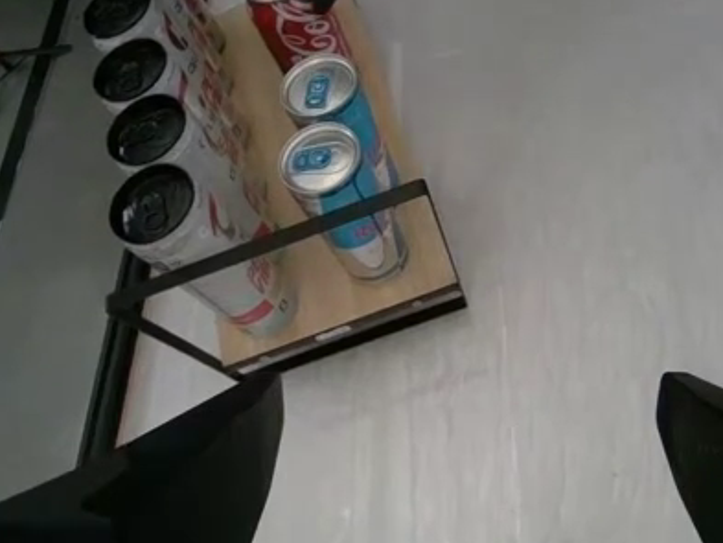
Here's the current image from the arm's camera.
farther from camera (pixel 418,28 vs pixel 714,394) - pixel 418,28
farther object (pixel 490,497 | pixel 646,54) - pixel 646,54
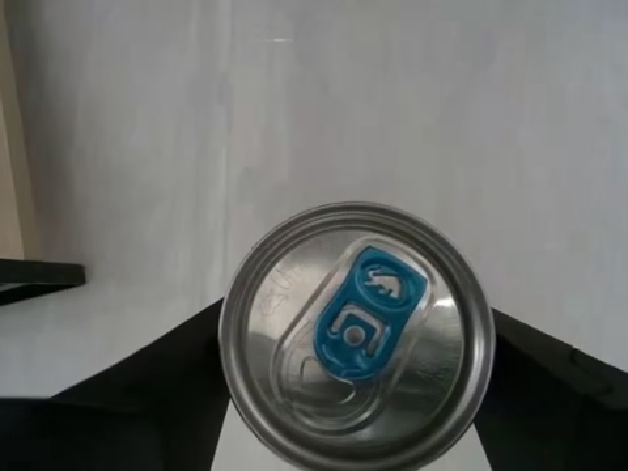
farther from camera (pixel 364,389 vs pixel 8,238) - pixel 8,238
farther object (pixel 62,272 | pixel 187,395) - pixel 62,272
